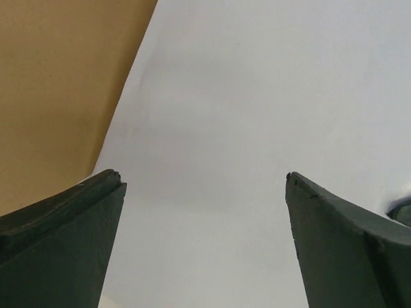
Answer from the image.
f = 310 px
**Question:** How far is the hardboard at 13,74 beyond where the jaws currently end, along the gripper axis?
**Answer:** It's 150 mm.

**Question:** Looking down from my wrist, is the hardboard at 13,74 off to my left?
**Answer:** Yes.

